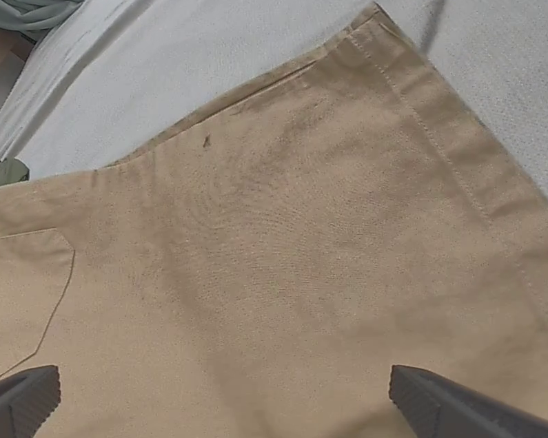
1. Which is nearer in depth, the surface at (56, 277) or the surface at (252, 366)?
the surface at (252, 366)
2. Give me the depth of the surface at (535, 169). A rough figure will do. Say it as you would aloud.
thirteen centimetres
3. Find the depth of the surface at (442, 290). A rough figure will do. Say it as you would aloud.
fourteen centimetres
4. What's the distance from my viewpoint to the surface at (546, 200)? A rough figure will do. Say it as you would aloud.
thirteen centimetres
